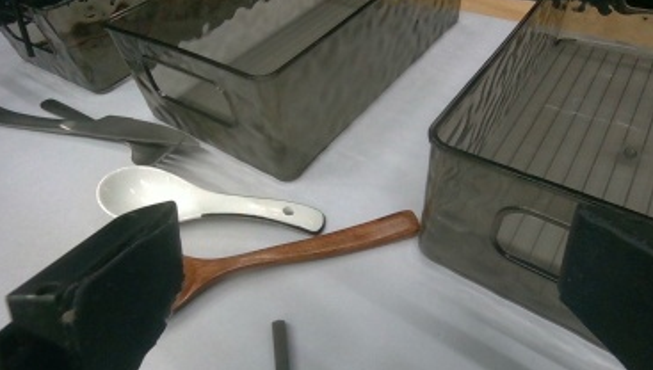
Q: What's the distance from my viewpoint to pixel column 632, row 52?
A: Somewhere near 11.8 inches.
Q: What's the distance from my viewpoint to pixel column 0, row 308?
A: Somewhere near 8.0 inches.
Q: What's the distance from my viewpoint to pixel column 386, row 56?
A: Somewhere near 10.9 inches.
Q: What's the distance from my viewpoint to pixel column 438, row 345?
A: Somewhere near 6.6 inches.
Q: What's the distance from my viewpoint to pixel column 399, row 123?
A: Somewhere near 10.8 inches.
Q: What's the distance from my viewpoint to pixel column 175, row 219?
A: Somewhere near 3.2 inches.
